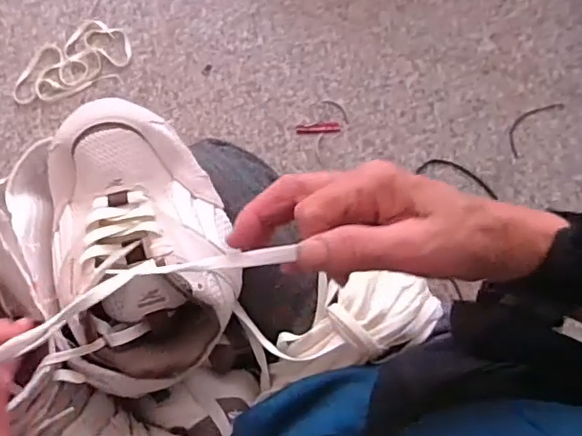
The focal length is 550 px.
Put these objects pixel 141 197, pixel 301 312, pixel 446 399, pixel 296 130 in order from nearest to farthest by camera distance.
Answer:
pixel 446 399, pixel 141 197, pixel 301 312, pixel 296 130

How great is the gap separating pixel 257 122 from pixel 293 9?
8.48 inches

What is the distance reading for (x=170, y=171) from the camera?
1.397ft

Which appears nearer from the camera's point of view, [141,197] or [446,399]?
[446,399]

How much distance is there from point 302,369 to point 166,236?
163mm

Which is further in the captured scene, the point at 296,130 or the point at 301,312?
the point at 296,130

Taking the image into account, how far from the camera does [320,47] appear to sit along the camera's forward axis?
0.96 m

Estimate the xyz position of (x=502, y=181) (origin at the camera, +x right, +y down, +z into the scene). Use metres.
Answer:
(0.336, -0.058, 0.944)

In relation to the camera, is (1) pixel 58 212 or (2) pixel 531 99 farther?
(2) pixel 531 99

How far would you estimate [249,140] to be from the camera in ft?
3.03

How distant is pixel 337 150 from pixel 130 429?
608 mm

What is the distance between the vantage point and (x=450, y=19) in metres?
0.99

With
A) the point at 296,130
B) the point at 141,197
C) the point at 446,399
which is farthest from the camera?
the point at 296,130

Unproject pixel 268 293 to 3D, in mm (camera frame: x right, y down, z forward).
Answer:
(-21, 63, 458)

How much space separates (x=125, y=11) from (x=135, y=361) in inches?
28.98

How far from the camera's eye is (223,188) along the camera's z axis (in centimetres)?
45.5

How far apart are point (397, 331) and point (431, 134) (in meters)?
0.56

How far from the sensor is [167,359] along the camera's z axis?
40.7cm

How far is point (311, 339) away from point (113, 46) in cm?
69.4

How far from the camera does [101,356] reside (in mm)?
397

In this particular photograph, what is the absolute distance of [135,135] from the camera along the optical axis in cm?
40.9

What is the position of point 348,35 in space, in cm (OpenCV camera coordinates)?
(9.3, -31.4, 96.7)

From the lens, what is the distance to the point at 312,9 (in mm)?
970
